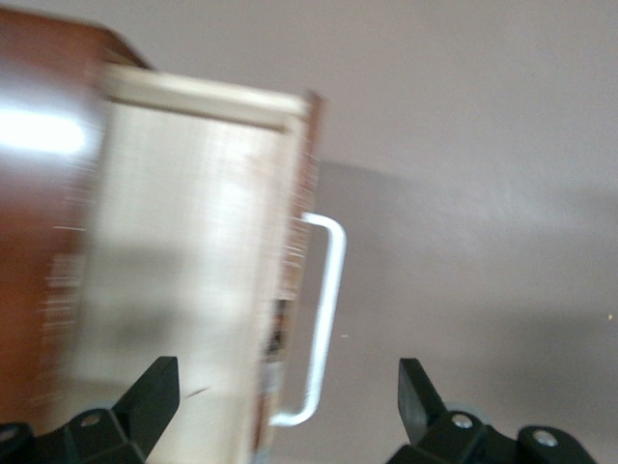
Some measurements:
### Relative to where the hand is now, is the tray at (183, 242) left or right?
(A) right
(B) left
B

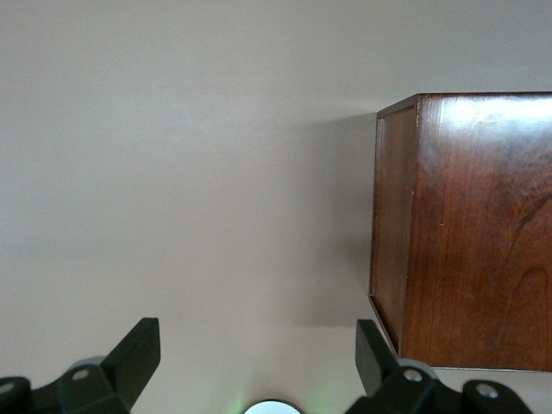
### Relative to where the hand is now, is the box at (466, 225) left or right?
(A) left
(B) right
B

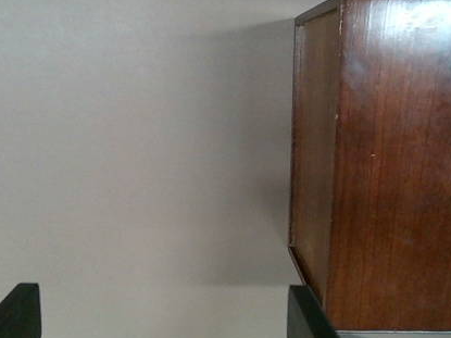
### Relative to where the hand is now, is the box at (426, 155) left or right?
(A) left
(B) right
B

